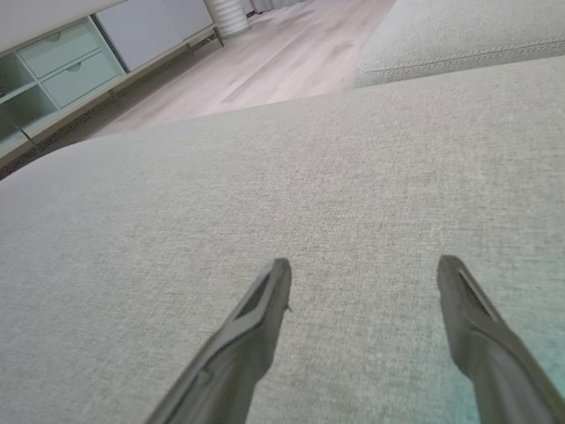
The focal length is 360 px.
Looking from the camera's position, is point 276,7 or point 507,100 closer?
point 507,100

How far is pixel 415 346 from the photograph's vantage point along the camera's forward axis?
104 mm

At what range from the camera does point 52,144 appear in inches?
83.74

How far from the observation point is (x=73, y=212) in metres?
0.30

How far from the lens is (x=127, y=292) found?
187mm

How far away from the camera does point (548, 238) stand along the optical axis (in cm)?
11.1

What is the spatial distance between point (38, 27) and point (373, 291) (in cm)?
272.4

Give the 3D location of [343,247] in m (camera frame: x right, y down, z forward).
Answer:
(0.025, 0.015, 0.149)

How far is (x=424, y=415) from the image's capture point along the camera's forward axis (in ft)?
0.29

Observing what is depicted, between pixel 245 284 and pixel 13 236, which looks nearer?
pixel 245 284

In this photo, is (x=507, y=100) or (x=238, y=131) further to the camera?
(x=238, y=131)

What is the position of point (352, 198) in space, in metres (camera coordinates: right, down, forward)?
(0.033, -0.007, 0.172)

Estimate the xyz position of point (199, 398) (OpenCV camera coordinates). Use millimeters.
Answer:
(-15, 34, 68)

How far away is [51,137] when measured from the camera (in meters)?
2.08

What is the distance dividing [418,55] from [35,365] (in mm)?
466

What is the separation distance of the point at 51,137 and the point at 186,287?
222.3cm

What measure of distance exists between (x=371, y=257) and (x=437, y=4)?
518mm

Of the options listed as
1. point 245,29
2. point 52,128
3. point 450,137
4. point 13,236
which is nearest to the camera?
point 450,137

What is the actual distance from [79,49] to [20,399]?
2308mm

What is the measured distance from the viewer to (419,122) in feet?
0.69

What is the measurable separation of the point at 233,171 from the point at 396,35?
375 millimetres

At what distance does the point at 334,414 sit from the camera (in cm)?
10.1

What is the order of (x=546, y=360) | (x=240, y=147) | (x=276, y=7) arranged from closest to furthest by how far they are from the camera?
(x=546, y=360) < (x=240, y=147) < (x=276, y=7)
